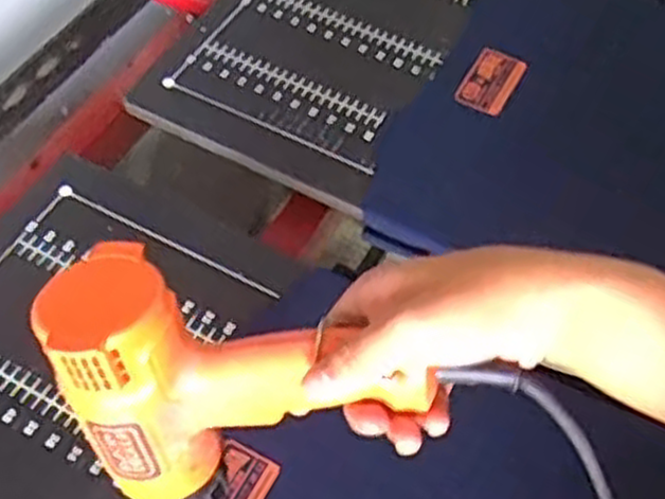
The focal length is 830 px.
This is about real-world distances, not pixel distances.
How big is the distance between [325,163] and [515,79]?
0.228 meters

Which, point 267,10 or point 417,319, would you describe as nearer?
point 417,319

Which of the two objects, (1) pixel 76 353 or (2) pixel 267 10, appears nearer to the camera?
(1) pixel 76 353

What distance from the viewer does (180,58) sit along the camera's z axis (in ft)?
2.795

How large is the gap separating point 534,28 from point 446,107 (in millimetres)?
160

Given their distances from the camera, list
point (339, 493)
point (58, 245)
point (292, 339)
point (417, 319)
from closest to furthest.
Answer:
point (417, 319) → point (292, 339) → point (339, 493) → point (58, 245)

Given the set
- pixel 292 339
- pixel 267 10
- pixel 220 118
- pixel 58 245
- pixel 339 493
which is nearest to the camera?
pixel 292 339

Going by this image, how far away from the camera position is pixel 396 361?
37.4cm

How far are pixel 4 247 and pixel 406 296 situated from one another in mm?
472

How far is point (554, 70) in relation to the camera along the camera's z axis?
859 mm

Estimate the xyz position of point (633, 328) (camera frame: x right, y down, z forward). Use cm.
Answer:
(14.1, 3.7, 38.0)

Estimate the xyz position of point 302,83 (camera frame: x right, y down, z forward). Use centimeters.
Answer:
(-2.9, -16.6, 82.5)

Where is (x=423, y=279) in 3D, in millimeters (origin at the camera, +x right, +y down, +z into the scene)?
(41, 13, 373)

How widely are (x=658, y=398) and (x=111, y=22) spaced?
2.264 feet

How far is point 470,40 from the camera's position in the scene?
2.928 ft

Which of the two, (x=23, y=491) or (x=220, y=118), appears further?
(x=220, y=118)

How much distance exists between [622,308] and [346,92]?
495 mm

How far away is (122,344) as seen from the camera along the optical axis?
38.1 centimetres

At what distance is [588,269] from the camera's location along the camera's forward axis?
37.5cm

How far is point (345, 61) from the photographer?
0.846m

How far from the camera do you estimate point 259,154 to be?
78.2 centimetres

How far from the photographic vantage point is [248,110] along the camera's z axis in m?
0.811

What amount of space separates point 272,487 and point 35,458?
0.172 metres
